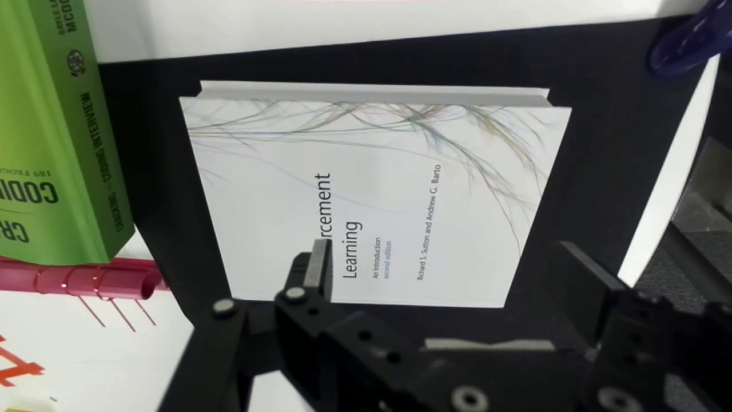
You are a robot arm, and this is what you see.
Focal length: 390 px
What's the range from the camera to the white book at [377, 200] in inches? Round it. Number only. 11
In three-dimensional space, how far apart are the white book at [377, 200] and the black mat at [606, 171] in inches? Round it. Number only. 7
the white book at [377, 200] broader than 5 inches Yes.
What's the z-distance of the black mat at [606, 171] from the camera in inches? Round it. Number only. 12
